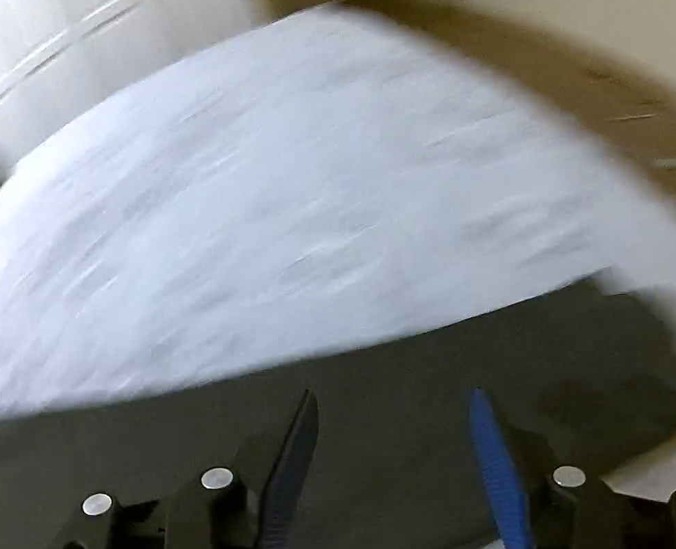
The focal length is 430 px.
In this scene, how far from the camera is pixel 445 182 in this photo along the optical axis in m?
0.39

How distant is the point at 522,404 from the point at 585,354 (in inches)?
2.14

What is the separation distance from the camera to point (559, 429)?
0.661ft

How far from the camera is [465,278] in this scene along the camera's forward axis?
300mm

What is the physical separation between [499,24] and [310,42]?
160.8 cm

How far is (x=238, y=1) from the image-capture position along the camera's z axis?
5.690 ft

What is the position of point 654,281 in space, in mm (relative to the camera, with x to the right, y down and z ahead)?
(227, 3, 246)

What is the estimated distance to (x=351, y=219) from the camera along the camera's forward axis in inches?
15.22

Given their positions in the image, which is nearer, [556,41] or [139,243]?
[139,243]

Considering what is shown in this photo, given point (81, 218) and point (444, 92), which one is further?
point (81, 218)

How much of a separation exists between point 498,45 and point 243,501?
228.5 centimetres

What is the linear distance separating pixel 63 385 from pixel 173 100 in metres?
0.78

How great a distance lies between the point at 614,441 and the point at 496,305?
0.402ft

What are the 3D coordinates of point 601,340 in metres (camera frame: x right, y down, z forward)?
(0.166, 0.041, 0.229)

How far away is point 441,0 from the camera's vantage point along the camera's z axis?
2.39 metres

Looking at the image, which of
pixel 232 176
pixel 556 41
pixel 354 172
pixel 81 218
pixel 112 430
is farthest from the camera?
pixel 556 41

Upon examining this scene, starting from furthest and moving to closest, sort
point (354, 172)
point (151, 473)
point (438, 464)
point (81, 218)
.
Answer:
point (81, 218) > point (354, 172) > point (151, 473) > point (438, 464)

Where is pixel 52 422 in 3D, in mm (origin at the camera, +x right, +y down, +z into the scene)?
(-277, 135, 319)

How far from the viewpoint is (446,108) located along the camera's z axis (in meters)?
0.49

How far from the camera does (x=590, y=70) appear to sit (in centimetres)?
144.3

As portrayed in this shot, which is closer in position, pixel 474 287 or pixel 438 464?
pixel 438 464

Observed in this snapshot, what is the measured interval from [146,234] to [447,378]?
1.327 ft

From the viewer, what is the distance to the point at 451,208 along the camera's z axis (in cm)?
35.9
